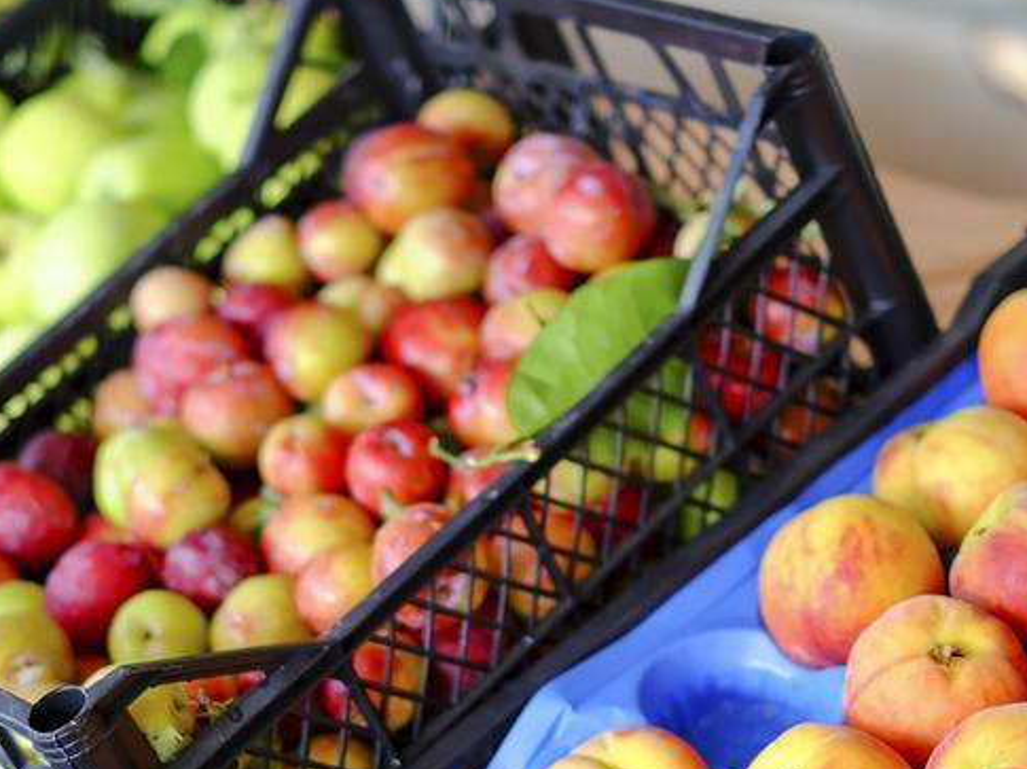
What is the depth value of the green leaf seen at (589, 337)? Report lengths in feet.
4.1

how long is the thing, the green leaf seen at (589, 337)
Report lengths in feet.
0.3

